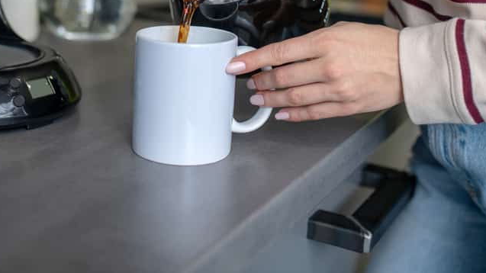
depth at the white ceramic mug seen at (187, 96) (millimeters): 827
